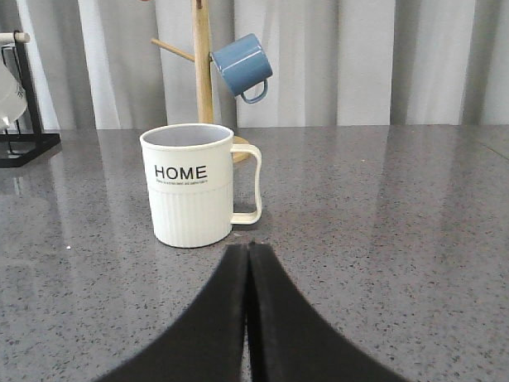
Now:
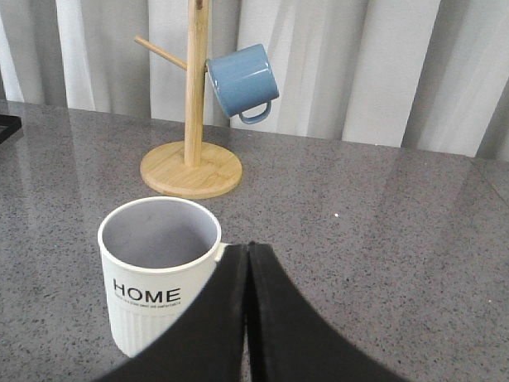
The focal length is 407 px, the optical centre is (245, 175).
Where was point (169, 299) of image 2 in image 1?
[198, 176]
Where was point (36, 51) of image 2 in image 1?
[68, 85]
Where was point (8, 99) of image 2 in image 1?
[46, 128]
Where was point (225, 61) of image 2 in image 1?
[225, 49]
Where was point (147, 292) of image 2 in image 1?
[181, 168]
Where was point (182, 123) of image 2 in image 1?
hidden
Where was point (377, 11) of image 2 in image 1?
[347, 7]
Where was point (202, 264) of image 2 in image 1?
[221, 147]
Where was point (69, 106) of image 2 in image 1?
[98, 128]
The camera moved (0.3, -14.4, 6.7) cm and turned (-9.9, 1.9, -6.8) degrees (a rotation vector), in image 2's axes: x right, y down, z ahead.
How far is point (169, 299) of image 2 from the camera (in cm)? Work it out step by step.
Match in image 1: (198, 176)
Lens distortion: small
Corrected for the turn = (198, 176) rotated by (9.9, -1.9, 6.8) degrees = (188, 98)
Disparity in y = 98 - 299 = -201 px
Pixels from centre = 98 - 175 = -77 px
Depth = (focal length * move down - pixels from centre * move ahead) / disparity = (407 * (-14.4) - (-77) * 6.7) / (-201) = (-5860.8 - (-515.9)) / (-201) = -5344.9 / (-201) = 26.6 cm
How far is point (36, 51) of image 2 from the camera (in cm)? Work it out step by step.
Match in image 1: (68, 85)
Lens distortion: small
Corrected for the turn = (68, 85) rotated by (9.9, -1.9, 6.8) degrees = (58, -18)
Disparity in y = -18 - 51 = -69 px
Pixels from centre = -18 - 175 = -193 px
Depth = (focal length * move down - pixels from centre * move ahead) / disparity = (407 * (-14.4) - (-193) * 6.7) / (-69) = (-5860.8 - (-1293.1)) / (-69) = -4567.7 / (-69) = 66.2 cm
